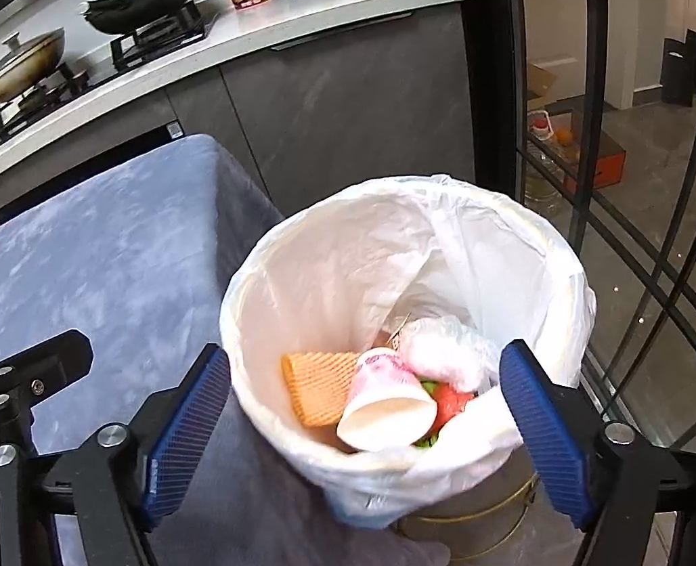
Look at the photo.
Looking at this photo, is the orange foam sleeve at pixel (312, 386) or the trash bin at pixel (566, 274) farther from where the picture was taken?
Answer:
The orange foam sleeve.
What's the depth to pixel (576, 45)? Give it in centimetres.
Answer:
51.4 centimetres.
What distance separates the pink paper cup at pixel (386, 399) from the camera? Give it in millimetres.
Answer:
322 millimetres.
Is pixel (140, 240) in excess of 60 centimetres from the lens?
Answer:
No.
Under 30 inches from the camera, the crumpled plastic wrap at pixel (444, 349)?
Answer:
Yes.
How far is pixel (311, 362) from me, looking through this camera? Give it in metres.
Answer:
0.377 metres.
